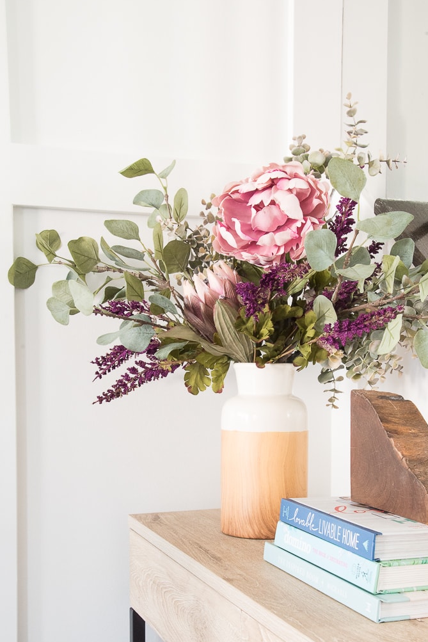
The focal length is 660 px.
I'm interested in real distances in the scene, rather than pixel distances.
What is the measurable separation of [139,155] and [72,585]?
719 millimetres

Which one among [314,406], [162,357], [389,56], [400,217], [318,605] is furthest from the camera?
[314,406]

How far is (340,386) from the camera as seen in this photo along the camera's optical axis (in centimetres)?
117

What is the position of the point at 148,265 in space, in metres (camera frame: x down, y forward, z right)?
(-0.09, 1.05, -0.10)

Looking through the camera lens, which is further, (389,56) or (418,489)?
(389,56)

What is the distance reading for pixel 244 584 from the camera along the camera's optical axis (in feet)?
2.23

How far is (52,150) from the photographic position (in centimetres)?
106

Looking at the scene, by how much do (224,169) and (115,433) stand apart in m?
0.50

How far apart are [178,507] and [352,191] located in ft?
2.18

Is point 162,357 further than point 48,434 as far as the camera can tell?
No

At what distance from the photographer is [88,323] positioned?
3.58 feet

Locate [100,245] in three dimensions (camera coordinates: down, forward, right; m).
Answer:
(-0.12, 1.09, -0.19)

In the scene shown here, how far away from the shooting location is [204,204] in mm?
1012

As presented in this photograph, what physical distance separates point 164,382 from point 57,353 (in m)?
0.19

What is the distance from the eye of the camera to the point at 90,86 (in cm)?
111

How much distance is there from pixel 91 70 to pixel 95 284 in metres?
0.36

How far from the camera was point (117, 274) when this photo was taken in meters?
1.08

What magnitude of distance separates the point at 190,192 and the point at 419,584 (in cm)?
75

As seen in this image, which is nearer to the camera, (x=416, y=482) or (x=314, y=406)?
(x=416, y=482)

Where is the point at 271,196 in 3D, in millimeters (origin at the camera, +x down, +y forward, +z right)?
(-149, 786, 69)

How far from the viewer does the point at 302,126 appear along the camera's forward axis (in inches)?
47.6

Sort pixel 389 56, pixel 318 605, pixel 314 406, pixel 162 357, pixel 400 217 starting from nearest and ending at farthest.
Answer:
pixel 318 605 < pixel 400 217 < pixel 162 357 < pixel 389 56 < pixel 314 406

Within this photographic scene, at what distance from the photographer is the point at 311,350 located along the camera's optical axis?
0.86 meters
